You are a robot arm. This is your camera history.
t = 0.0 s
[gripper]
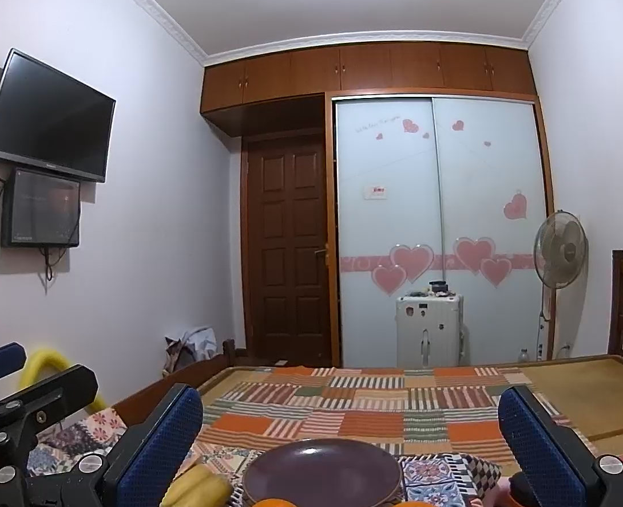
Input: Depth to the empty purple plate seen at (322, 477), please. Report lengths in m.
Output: 0.39 metres
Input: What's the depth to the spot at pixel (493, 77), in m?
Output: 2.12 metres
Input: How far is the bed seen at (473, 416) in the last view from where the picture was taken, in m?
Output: 0.89 metres
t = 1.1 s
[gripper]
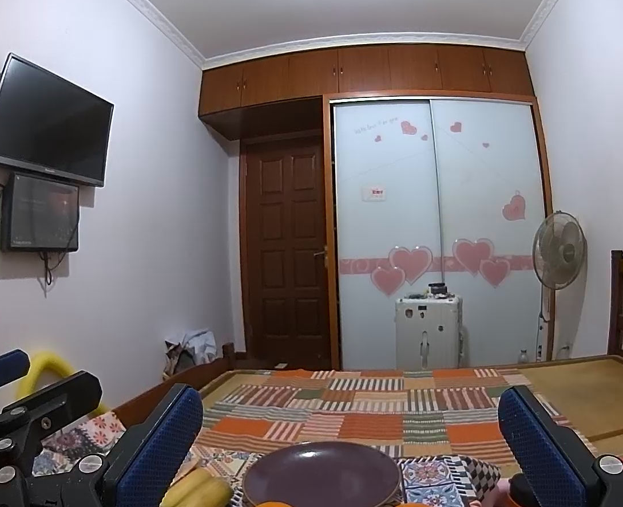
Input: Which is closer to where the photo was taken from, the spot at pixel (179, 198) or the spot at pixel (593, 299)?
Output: The spot at pixel (593, 299)
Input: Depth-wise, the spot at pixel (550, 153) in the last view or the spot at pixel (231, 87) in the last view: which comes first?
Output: The spot at pixel (550, 153) in the last view
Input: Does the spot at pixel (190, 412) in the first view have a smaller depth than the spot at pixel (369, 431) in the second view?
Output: Yes
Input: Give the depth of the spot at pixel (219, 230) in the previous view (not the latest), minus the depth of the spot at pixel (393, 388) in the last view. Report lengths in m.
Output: 1.72 metres
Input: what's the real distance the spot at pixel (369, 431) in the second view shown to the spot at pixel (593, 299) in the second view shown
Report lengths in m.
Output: 1.53 metres
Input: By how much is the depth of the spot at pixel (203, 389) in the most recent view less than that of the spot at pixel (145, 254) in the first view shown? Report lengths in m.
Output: 0.64 metres
